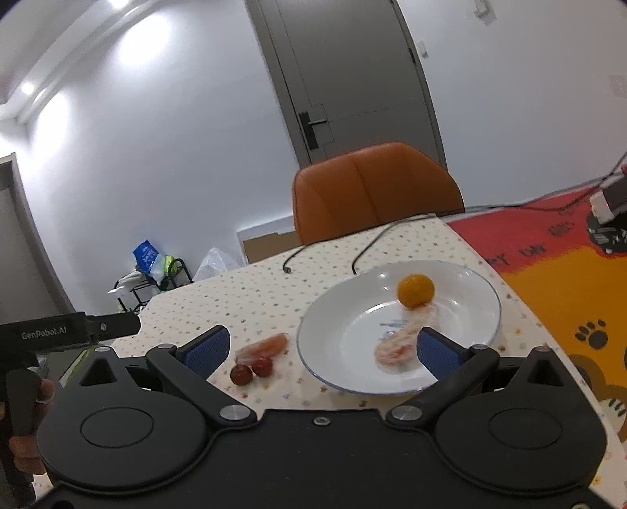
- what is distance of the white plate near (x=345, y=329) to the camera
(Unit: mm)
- Close to 334 millimeters.
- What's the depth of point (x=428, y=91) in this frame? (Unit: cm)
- About 149.7 centimeters.
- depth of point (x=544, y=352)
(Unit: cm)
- 7.1 centimeters, roughly.
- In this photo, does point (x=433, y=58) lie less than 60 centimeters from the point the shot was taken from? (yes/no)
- no
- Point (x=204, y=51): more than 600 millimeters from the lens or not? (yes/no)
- yes
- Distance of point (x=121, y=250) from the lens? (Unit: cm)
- About 193.5 centimeters.
